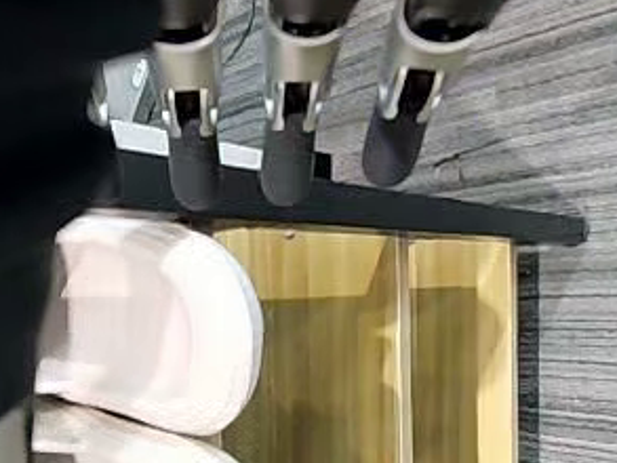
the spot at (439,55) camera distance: 13.7 cm
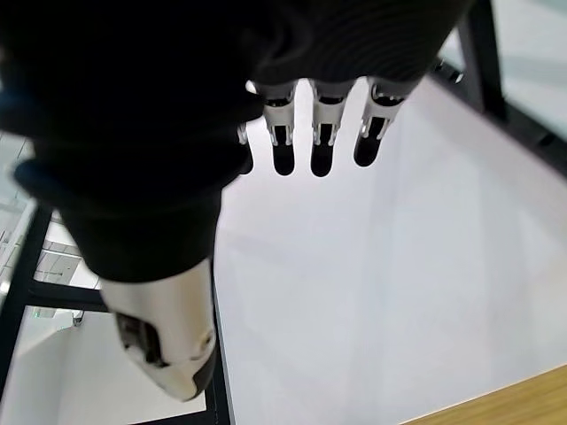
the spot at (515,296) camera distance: 29.8 cm
